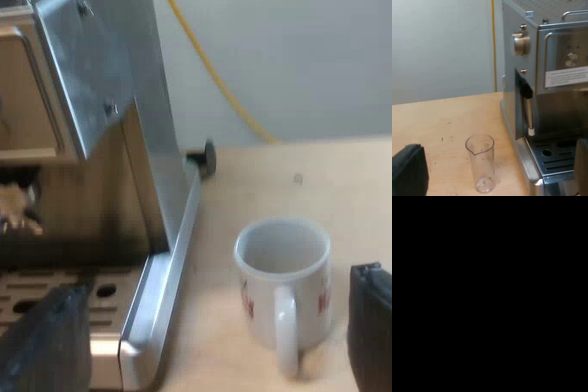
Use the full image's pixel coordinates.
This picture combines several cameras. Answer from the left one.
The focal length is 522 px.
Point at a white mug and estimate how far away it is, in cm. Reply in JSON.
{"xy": [281, 263], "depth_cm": 50.2}
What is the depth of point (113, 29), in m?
0.410
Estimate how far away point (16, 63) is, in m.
0.310
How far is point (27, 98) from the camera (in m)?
0.322
